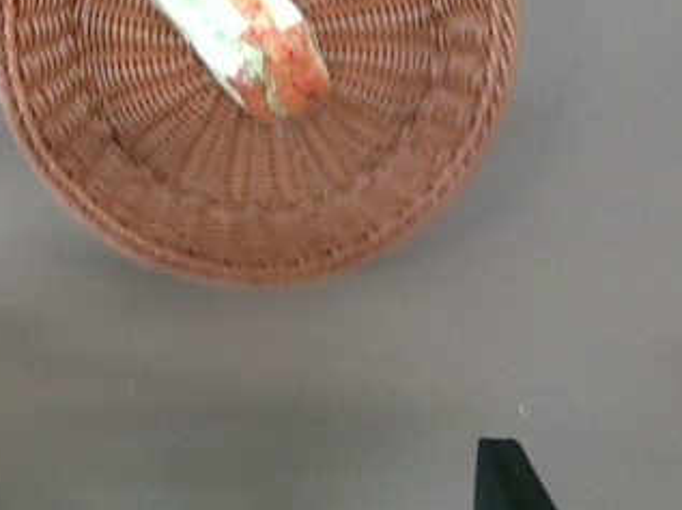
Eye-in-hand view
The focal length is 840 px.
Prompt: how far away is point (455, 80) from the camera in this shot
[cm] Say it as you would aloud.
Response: Forty-nine centimetres.

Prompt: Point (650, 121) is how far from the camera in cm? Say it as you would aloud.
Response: Fifty-four centimetres.

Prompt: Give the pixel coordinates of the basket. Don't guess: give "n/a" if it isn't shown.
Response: (433, 145)

